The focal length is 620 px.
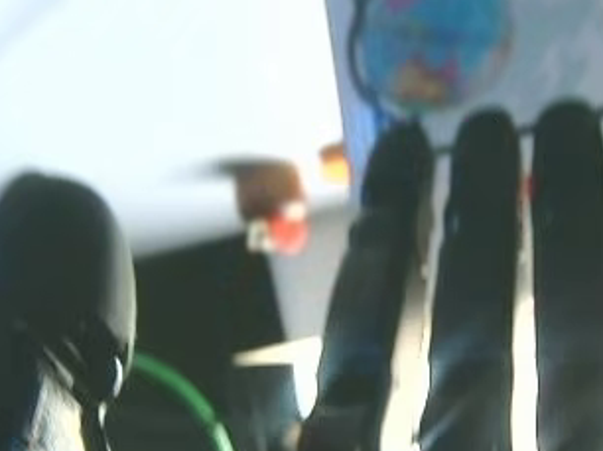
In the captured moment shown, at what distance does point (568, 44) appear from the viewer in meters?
0.19

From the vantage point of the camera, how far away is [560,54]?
0.19 m

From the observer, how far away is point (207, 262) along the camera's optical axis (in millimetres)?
734

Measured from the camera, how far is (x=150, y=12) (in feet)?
0.97

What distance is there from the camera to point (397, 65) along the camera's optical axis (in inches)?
8.25

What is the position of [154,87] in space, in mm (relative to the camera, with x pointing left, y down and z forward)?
(80, -75, 364)

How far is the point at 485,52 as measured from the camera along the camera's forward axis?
0.20 metres

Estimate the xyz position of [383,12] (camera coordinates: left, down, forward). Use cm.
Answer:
(-2.8, -7.1, 21.4)

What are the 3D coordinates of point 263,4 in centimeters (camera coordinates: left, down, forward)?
(1.7, -10.0, 29.8)

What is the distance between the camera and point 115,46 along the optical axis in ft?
1.05

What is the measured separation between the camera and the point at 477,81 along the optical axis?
0.20 meters

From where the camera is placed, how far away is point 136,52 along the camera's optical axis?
32.7cm
